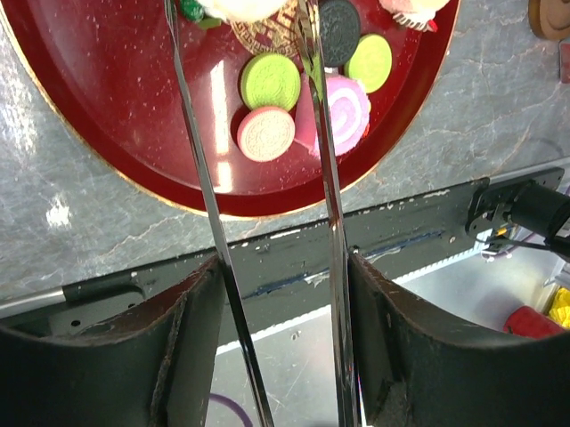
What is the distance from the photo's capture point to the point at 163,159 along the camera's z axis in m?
0.244

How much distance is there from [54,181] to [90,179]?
0.066 ft

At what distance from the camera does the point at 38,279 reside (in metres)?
0.244

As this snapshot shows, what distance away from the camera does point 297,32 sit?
24.5 cm

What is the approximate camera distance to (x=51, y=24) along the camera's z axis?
0.183m

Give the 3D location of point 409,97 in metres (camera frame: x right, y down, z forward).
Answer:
(0.106, -0.104, 0.309)

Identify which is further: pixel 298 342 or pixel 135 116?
pixel 298 342

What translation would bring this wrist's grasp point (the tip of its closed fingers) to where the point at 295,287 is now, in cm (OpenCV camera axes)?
(0.7, 5.8, 21.9)

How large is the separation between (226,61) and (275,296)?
22.8cm

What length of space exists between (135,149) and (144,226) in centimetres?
6.2

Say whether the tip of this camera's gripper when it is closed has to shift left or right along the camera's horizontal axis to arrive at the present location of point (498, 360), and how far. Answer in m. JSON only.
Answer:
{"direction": "right", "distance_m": 0.030}

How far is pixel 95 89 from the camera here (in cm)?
20.6

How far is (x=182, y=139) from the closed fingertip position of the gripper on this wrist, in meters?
0.140

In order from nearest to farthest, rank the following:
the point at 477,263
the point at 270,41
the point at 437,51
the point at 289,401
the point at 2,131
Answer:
the point at 2,131 → the point at 270,41 → the point at 437,51 → the point at 289,401 → the point at 477,263

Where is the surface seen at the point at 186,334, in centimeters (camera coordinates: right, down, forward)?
(-2.7, 3.1, 8.9)

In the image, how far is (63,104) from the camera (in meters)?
0.188

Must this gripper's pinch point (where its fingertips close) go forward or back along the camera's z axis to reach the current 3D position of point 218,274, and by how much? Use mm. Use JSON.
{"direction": "back", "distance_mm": 20}

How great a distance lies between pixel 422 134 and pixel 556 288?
26.32 inches

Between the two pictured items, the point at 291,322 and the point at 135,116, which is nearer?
the point at 135,116

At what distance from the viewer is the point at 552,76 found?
1.387 ft

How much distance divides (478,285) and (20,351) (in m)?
0.651

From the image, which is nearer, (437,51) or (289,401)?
(437,51)

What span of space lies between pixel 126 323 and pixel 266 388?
15.74 inches

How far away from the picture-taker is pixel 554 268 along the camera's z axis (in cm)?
71.5

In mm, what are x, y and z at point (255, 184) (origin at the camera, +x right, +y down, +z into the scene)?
(-29, -25, 289)

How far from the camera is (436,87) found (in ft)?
1.116

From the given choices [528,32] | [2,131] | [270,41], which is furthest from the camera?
[528,32]
